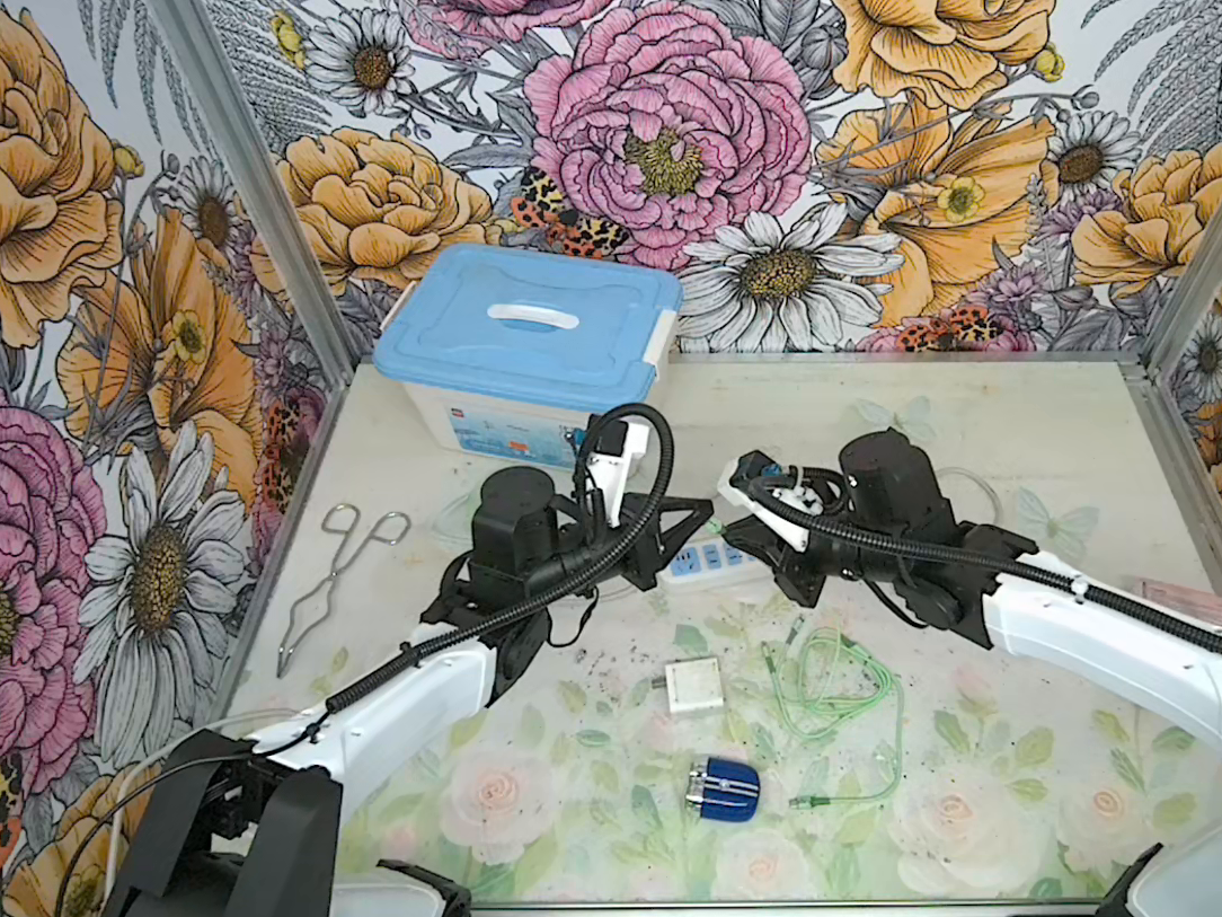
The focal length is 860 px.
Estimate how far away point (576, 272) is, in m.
1.103
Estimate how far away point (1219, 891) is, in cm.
56.4
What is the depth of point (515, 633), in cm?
64.5
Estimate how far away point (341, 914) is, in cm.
52.0
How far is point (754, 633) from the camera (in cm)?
96.6
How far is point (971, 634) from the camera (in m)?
0.624
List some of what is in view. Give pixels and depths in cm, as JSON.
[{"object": "green charging cable", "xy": [823, 681], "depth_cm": 92.8}, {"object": "white charger adapter", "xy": [693, 685], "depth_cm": 89.1}, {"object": "metal scissor tongs", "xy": [343, 518], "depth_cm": 106.6}, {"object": "blue electric shaver", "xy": [719, 788], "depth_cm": 82.3}]
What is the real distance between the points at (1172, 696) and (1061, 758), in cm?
42.3
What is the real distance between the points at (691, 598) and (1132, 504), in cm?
57.5
